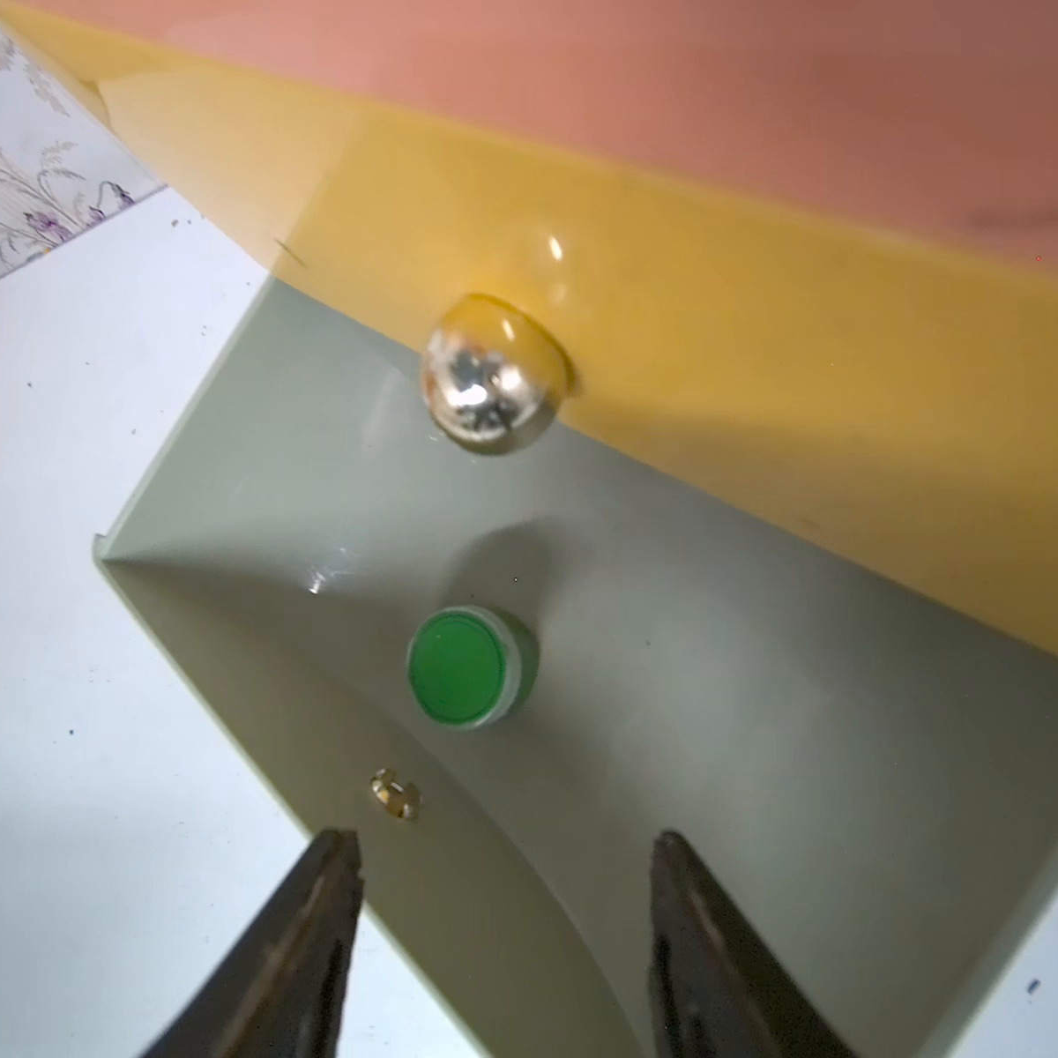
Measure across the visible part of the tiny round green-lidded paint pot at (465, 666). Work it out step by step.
Real span ≈ 3.5 cm
Edges: (449, 727), (488, 609)
Span in the image = √((488 - 449)² + (727 - 609)²) = 124 px
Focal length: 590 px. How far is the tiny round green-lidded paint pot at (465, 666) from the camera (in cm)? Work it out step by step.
Distance = focal length · real span / span in the image = 590 · 3.5 / 124 = 16.7 cm
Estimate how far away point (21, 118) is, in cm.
34.8
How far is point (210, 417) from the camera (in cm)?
18.7
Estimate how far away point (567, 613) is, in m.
0.22
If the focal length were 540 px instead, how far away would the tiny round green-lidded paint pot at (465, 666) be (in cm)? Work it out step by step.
Distance = focal length · real span / span in the image = 540 · 3.5 / 124 = 15.2 cm
